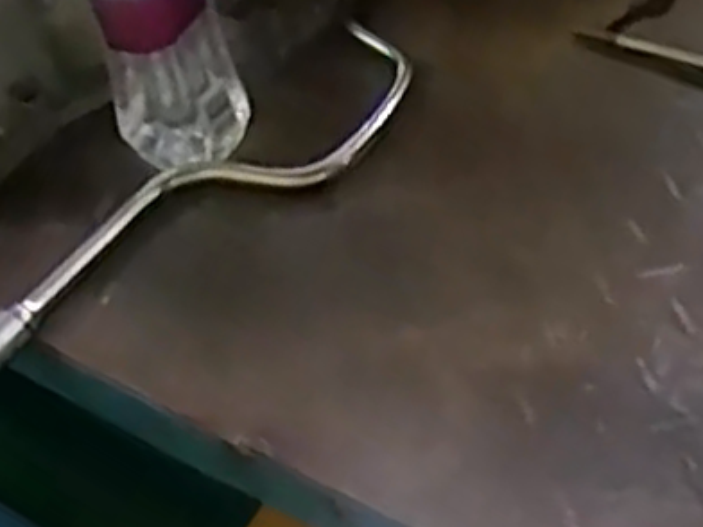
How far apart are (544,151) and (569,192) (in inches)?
1.33

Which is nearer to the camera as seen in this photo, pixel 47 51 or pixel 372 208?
pixel 372 208

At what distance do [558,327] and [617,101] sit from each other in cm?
16.6

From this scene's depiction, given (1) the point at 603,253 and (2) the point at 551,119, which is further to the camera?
(2) the point at 551,119

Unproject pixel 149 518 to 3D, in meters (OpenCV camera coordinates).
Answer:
(-0.254, 0.323, 1.538)

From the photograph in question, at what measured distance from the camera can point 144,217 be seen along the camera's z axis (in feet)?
2.032

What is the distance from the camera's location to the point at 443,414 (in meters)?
0.508

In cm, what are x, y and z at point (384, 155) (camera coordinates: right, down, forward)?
(1.8, -5.7, 63.8)

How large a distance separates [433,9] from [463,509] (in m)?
0.341

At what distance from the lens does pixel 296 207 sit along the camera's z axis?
2.031ft

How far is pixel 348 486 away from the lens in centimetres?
48.8

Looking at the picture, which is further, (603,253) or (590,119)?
(590,119)

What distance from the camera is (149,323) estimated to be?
1.881 feet

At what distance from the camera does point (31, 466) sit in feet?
4.820

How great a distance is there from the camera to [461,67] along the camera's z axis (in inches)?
26.74

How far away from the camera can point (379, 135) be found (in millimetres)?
647

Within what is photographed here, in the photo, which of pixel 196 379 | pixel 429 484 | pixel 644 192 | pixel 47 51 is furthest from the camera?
pixel 47 51

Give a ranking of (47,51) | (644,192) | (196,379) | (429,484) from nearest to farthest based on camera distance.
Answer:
(429,484) < (196,379) < (644,192) < (47,51)

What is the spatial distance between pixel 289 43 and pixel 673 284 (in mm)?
280

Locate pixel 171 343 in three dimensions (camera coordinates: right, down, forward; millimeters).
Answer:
(-83, 37, 562)

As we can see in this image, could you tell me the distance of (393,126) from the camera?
65.1 centimetres

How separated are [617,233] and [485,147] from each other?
90mm

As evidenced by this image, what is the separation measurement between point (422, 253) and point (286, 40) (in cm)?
19.9
